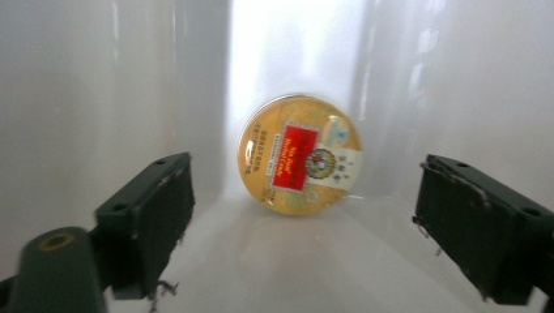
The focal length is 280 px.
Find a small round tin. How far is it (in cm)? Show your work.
Location: (299, 155)
Opposite edges: (244, 182), (353, 128)
Apparent size = sqrt((353 - 244)^2 + (182 - 128)^2) = 122 px
Actual size ≈ 7.9 cm
Distance = focal length * actual size / apparent size = 280 * 7.9 / 122 = 18.1 cm
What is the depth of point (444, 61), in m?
0.18
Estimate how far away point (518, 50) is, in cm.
17.3
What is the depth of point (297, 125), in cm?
18.0
